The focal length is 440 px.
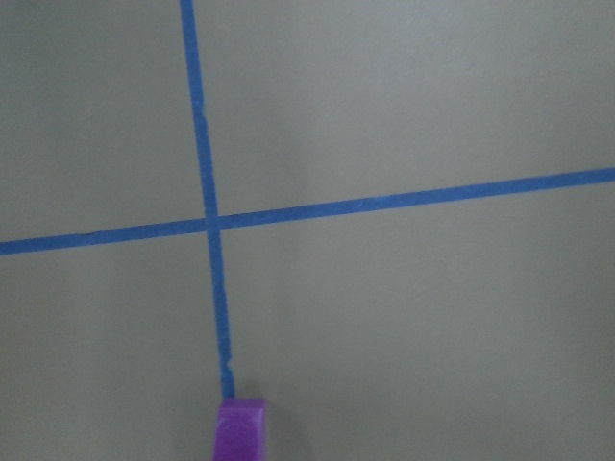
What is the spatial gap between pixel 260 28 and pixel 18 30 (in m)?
0.188

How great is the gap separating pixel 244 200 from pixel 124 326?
0.129m

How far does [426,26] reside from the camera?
0.324 m

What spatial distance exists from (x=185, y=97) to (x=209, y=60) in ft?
0.109

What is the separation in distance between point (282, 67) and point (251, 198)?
0.099m

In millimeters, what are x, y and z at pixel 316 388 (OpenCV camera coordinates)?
(6, 115, 320)

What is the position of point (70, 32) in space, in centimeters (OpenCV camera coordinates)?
(-18.1, -15.0, 33.7)

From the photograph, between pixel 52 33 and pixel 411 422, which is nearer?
pixel 411 422

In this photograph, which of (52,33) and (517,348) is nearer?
(517,348)

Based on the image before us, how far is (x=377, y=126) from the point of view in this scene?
32.4cm

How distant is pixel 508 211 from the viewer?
318mm

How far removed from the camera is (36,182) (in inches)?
13.19

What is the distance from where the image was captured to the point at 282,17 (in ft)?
1.083

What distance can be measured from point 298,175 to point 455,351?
16.9cm

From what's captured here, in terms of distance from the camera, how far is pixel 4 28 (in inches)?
13.39

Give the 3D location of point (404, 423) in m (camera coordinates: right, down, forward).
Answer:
(0.068, 0.138, 0.316)

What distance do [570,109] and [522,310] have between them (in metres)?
0.149

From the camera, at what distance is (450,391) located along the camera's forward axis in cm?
31.5

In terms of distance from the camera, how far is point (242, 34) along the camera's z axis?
33.1 centimetres

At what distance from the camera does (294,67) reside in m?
0.328

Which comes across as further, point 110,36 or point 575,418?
point 110,36
